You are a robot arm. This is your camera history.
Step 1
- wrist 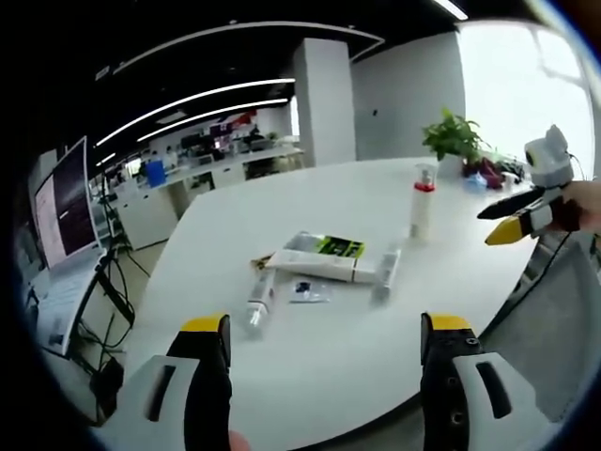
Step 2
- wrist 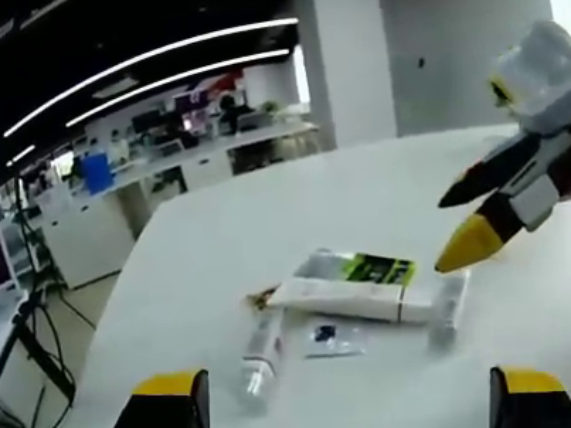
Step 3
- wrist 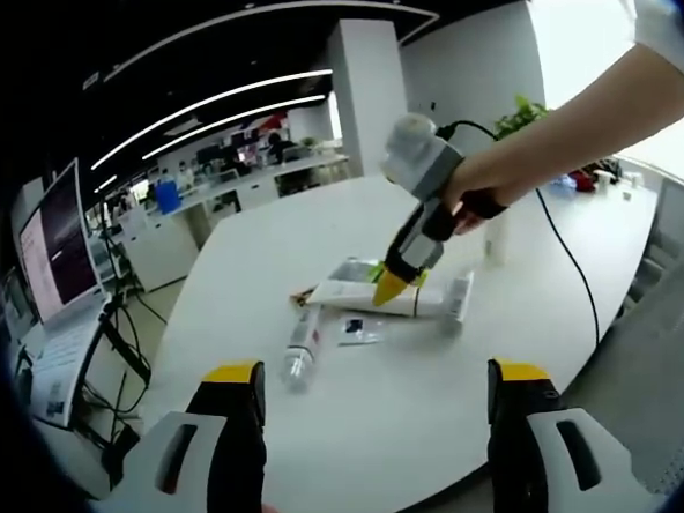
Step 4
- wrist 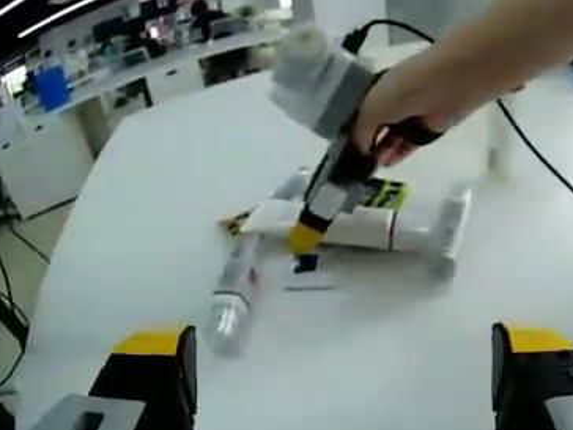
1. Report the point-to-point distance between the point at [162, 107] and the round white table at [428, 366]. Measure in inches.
Roughly 40.8 inches.
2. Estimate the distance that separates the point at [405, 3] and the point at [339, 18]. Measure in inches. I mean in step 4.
38.6 inches or so.
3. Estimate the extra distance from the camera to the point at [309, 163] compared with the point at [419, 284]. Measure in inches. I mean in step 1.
The point at [309, 163] sits 104.1 inches further back.
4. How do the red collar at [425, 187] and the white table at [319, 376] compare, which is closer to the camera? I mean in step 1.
Looks like the white table.
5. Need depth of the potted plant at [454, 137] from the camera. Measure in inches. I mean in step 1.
Looks like 29.6 inches.
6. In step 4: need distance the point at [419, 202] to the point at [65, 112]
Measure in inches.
It's about 106.8 inches.
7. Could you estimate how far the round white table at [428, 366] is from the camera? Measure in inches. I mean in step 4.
Its depth is about 8.2 inches.
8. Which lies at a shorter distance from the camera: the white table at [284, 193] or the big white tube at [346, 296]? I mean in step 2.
The nearer one is the big white tube.
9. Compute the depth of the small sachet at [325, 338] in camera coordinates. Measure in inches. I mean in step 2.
Around 11.7 inches.
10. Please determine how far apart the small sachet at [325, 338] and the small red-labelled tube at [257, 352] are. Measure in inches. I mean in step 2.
I'd say 3.0 inches.
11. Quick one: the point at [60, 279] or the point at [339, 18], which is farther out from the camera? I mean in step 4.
I think the point at [339, 18].
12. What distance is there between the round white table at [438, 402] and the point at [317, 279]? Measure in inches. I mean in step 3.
That's roughly 11.8 inches.
